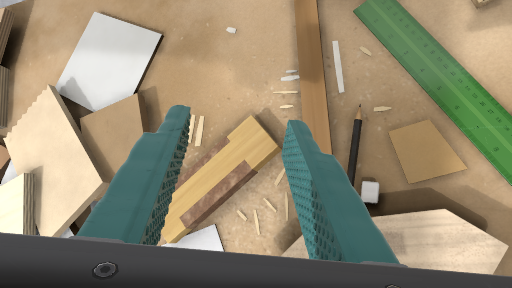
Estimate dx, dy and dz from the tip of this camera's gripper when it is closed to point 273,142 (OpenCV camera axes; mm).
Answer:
(29, 5, 176)

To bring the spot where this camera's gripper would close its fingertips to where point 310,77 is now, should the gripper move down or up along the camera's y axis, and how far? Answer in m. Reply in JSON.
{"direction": "up", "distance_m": 0.067}

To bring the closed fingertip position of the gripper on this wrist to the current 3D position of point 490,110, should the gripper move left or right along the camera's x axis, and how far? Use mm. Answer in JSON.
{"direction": "right", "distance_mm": 229}

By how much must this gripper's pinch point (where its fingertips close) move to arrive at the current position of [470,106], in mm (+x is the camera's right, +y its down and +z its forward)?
(215, -29, 132)

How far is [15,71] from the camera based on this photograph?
587 mm

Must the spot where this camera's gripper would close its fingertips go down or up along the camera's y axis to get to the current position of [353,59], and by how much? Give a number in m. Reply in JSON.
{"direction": "up", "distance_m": 0.086}

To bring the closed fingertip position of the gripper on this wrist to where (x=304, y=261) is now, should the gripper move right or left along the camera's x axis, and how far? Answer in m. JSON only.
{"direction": "right", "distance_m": 0.021}

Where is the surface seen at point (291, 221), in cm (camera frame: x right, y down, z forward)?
(3.7, 8.2, 37.6)

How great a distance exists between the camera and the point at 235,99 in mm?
433

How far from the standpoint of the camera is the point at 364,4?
15.79 inches

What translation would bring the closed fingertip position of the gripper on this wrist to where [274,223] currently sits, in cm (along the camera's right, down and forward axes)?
(3.0, 9.2, 17.4)

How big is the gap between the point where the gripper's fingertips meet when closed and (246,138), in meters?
0.188

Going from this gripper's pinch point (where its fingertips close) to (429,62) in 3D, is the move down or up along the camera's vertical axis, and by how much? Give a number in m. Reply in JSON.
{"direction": "up", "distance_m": 0.076}

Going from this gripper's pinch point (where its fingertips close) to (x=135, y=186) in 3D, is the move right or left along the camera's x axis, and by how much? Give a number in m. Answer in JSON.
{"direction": "left", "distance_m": 0.028}

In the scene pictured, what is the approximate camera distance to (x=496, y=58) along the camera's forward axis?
13.57 inches

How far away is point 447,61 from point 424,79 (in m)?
0.028

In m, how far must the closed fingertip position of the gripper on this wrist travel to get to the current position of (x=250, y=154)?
0.183

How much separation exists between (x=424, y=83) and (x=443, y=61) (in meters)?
0.029

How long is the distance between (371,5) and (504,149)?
7.88 inches

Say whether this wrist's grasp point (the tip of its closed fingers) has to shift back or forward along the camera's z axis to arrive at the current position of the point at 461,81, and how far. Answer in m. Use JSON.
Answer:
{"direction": "forward", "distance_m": 0.140}
